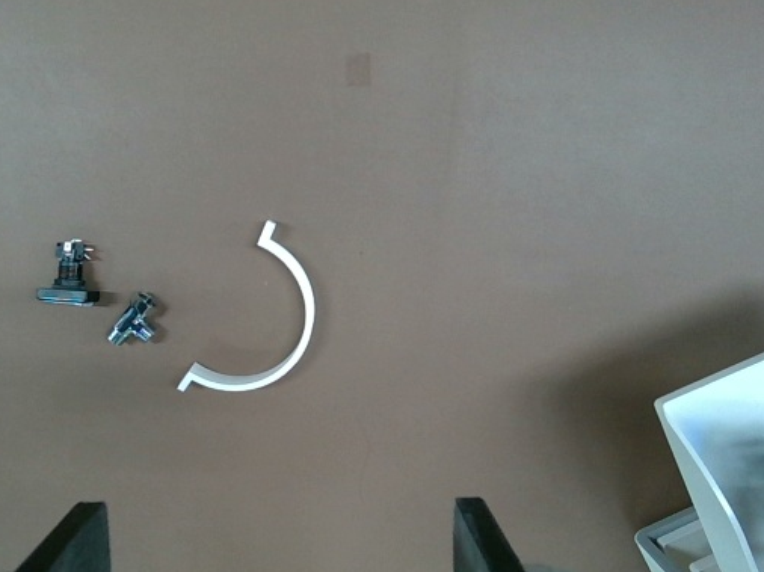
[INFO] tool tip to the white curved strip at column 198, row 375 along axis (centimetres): 42.6
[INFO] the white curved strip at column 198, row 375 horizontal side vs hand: left
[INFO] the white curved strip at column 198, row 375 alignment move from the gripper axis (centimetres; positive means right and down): -11.6, 6.0
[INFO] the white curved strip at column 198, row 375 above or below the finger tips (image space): above
